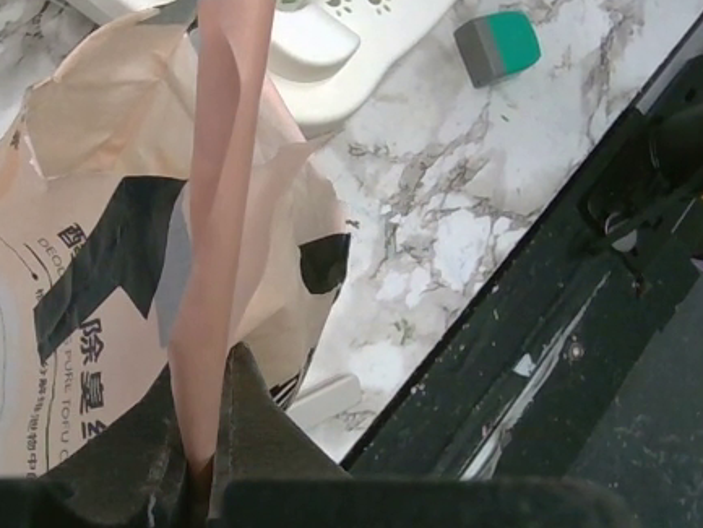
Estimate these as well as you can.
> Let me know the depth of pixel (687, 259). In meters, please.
Pixel (687, 259) sits about 0.579 meters away.
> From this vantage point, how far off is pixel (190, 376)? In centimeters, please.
Estimated at 9.9 centimeters.
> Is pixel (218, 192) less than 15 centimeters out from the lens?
yes
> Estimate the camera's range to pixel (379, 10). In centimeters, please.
Estimated at 36.6 centimeters.
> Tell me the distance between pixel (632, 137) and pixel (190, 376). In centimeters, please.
Somewhere around 53.5 centimeters.
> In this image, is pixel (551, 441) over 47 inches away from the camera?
no
